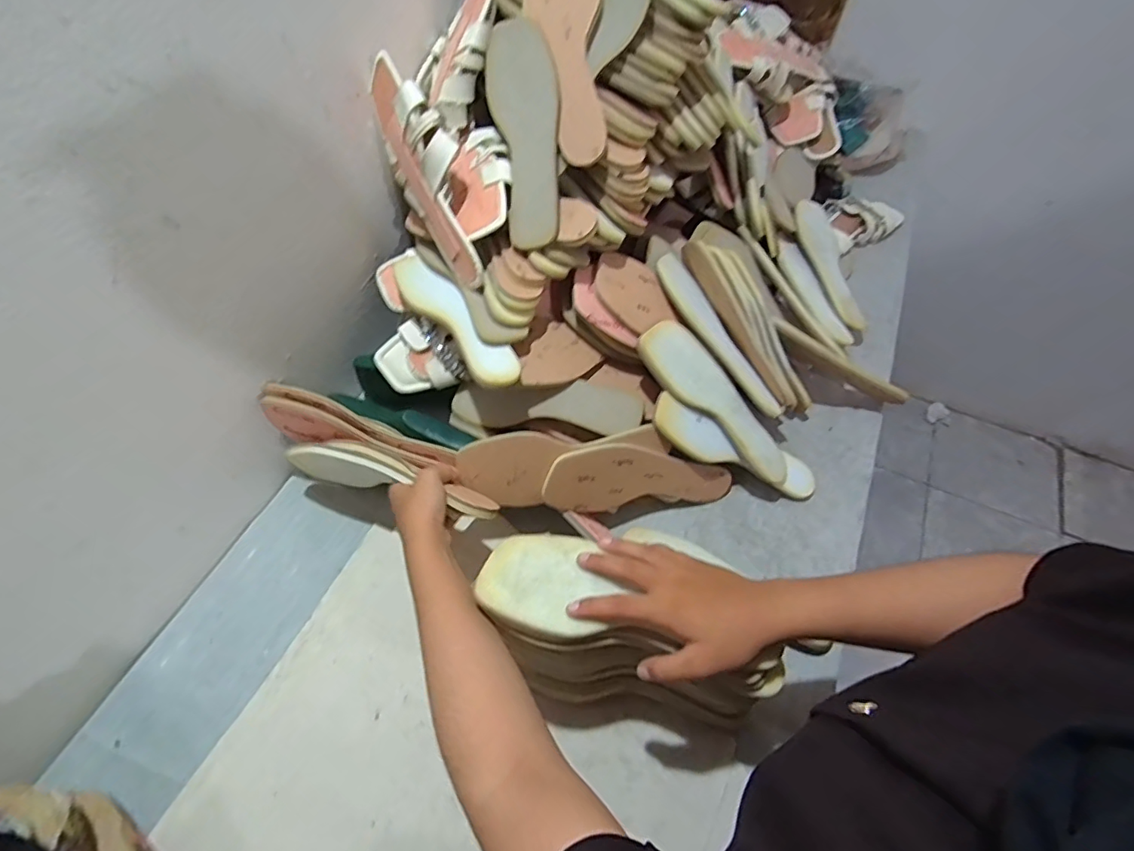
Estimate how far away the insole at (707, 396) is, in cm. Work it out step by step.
Edge pixels: (649, 328), (783, 484)
Real size ≈ 24.9 cm
Size in the image = √((783 - 649)² + (484 - 328)²) = 206 px
Focal length ≈ 530 px
Distance from the camera = focal length · real size / size in the image = 530 · 24.9 / 206 = 64.1 cm
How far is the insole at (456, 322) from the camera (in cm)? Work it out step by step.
Edge pixels: (396, 261), (514, 384)
Real size ≈ 19.6 cm
Size in the image = √((514 - 396)² + (384 - 261)²) = 170 px
Distance from the camera = focal length · real size / size in the image = 530 · 19.6 / 170 = 61.1 cm
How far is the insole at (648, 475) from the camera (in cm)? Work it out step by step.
Edge pixels: (542, 491), (729, 472)
Real size ≈ 22.3 cm
Size in the image = √((729 - 542)² + (491 - 472)²) = 188 px
Distance from the camera = focal length · real size / size in the image = 530 · 22.3 / 188 = 62.9 cm
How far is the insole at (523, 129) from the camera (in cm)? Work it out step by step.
Edge pixels: (510, 19), (547, 245)
Real size ≈ 24.7 cm
Size in the image = √((547 - 510)² + (245 - 19)²) = 229 px
Distance from the camera = focal length · real size / size in the image = 530 · 24.7 / 229 = 57.2 cm
